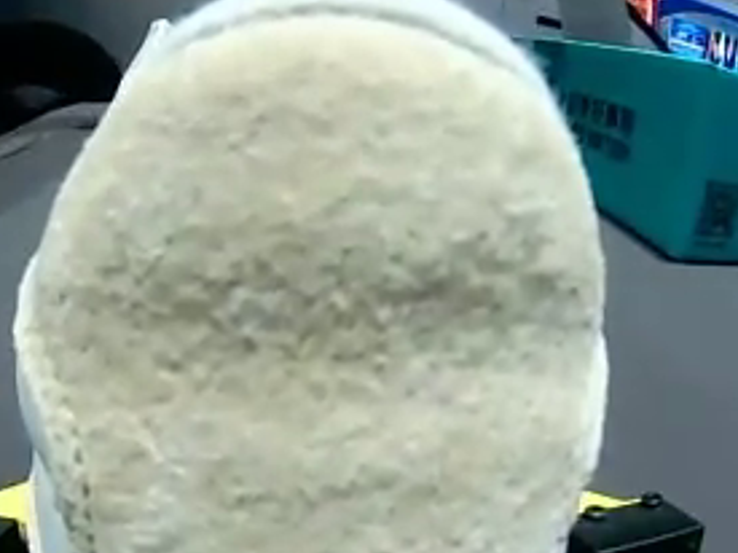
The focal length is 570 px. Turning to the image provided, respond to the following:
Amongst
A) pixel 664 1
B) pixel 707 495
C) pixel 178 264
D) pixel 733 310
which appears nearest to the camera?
pixel 178 264

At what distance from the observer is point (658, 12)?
16.789 ft

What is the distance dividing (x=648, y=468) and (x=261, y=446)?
0.172 m

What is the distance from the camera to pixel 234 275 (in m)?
0.050

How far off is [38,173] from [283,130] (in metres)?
0.477

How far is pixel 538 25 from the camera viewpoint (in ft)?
8.193

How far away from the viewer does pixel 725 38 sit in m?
5.175

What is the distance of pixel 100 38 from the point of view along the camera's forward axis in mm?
2131

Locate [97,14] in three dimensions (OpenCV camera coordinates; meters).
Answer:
(-1.147, -1.154, 2.092)

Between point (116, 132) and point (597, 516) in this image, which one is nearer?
point (116, 132)

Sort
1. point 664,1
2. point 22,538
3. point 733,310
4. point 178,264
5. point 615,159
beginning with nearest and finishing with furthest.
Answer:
1. point 178,264
2. point 22,538
3. point 733,310
4. point 615,159
5. point 664,1

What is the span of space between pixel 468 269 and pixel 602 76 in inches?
18.41

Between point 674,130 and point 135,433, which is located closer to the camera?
point 135,433

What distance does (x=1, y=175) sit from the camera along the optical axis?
418 mm

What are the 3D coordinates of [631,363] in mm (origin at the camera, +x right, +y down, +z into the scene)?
(120, 39, 237)

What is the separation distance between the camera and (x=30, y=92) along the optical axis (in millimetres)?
2132

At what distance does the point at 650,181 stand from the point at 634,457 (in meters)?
0.275

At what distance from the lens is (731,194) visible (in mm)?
350

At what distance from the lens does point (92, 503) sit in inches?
1.92

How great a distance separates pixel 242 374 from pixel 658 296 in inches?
12.53

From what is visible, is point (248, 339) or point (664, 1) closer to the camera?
point (248, 339)

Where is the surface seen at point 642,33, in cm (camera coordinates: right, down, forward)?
(149.2, -125.9, 258.5)

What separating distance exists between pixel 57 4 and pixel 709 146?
2.578m
